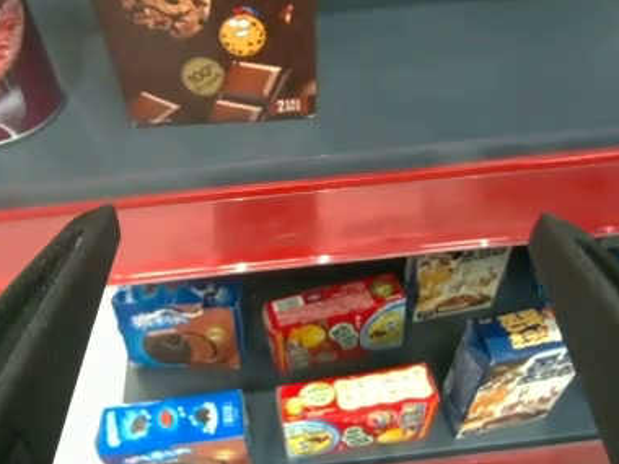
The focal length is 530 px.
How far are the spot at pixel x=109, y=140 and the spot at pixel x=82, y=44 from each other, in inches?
Around 3.7 in
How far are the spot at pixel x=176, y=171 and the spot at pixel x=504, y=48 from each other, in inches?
Around 7.7 in
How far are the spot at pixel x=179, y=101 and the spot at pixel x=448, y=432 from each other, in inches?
Around 17.5 in
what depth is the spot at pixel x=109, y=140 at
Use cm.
Around 24.4 cm
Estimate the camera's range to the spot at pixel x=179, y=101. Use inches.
Around 9.5 in
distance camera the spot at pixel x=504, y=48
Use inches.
Around 12.0 in
